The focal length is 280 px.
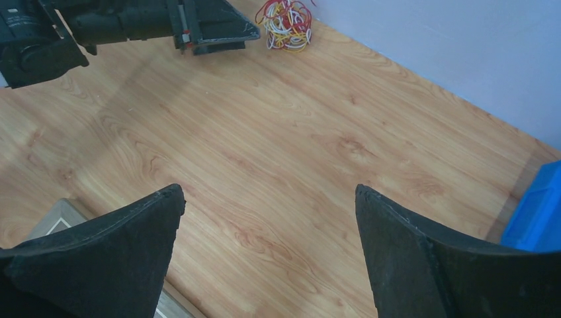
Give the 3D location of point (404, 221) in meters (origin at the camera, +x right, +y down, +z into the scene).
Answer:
(0.041, 0.021, 0.091)

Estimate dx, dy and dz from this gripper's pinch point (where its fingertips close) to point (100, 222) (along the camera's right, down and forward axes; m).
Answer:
(-0.052, 0.003, -0.057)

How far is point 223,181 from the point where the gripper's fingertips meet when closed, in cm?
26.9

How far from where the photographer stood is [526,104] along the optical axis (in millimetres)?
353

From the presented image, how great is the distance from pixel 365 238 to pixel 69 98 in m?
0.525

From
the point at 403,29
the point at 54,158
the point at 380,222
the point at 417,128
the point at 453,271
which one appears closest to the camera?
the point at 453,271

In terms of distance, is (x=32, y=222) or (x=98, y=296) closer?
(x=98, y=296)

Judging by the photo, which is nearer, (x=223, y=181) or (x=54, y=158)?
(x=223, y=181)

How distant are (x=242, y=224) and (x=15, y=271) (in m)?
0.343

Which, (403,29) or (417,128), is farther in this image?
(417,128)

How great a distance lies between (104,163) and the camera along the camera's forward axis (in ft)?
1.406

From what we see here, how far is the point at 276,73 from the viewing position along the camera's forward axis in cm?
44.3

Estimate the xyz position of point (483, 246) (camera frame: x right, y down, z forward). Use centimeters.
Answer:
(5.2, 2.2, 7.1)

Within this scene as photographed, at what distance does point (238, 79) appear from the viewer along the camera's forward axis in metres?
0.446

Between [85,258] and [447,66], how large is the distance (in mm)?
440

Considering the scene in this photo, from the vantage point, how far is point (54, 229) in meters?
0.384

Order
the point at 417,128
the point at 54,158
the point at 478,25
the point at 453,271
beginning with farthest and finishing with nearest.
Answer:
the point at 54,158 > the point at 417,128 > the point at 478,25 > the point at 453,271

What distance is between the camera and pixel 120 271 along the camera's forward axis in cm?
9.0

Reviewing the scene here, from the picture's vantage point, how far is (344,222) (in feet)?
1.251

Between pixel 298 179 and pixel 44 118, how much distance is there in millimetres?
422

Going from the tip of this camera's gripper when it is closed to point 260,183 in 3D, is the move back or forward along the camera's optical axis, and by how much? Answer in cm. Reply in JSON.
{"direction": "forward", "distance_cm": 25.4}

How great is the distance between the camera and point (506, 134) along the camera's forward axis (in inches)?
15.47

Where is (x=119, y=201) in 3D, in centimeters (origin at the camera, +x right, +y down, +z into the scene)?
(-23.1, 6.4, 41.2)

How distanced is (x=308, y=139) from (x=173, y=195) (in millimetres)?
298

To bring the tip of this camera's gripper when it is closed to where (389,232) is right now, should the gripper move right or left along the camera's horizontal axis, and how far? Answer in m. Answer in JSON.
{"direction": "right", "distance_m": 0.045}

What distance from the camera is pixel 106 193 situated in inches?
16.41

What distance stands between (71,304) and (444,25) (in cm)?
40.8
